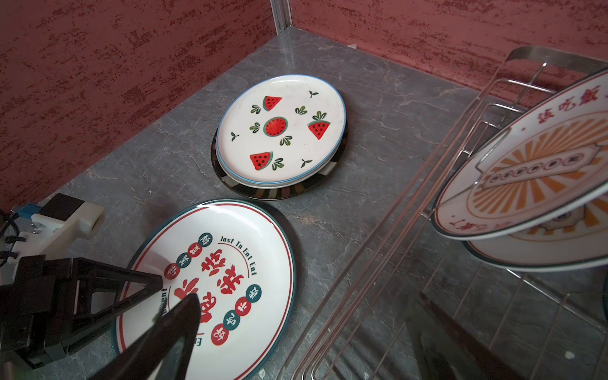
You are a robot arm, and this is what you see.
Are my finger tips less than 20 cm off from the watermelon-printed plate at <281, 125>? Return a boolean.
False
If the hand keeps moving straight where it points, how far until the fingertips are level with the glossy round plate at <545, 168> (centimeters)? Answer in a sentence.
In the gripper's forward direction, the gap from the tips to the glossy round plate at <545, 168> measures 9.6 cm.
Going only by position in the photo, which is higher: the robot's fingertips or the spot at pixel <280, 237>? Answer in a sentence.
In the photo, the spot at pixel <280, 237> appears higher than the robot's fingertips.
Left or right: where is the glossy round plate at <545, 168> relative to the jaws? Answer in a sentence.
From the hand's current position, the glossy round plate at <545, 168> is to the right.
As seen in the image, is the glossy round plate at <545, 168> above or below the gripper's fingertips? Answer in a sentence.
In the image, the glossy round plate at <545, 168> is above the gripper's fingertips.
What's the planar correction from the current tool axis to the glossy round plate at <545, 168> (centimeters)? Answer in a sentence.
Aligning the claw with the glossy round plate at <545, 168> in the end effector's frame takes 19.4 cm to the right and 2.4 cm up.
